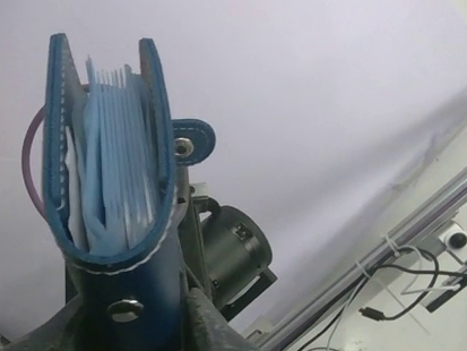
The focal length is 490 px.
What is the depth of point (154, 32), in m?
0.69
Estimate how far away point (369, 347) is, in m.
1.04
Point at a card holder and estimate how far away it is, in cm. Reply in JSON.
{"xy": [127, 273], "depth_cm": 10.3}
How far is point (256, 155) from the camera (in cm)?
76.4
